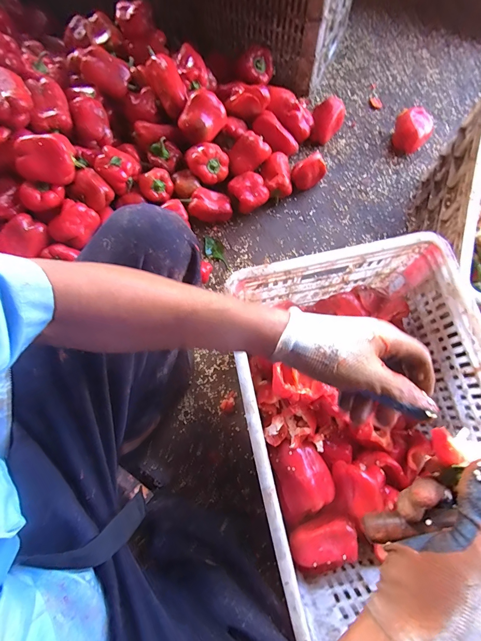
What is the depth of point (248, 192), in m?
0.78
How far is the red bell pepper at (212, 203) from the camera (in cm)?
80.6
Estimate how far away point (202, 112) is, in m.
0.76
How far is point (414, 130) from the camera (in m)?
0.82
